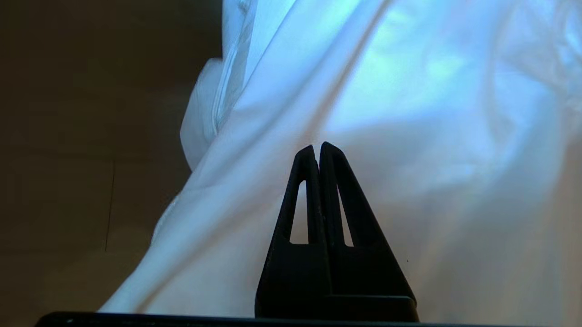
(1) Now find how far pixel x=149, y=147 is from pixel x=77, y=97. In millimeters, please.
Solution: roughly 193mm
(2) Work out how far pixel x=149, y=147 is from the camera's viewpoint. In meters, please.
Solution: 0.759m or so.
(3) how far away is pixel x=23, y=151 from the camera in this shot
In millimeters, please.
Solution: Roughly 616mm from the viewpoint.
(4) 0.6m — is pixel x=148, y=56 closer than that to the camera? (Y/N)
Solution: N
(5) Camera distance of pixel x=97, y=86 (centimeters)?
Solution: It's about 72.1cm away.
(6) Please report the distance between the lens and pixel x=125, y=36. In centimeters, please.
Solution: Depth: 78.2cm.
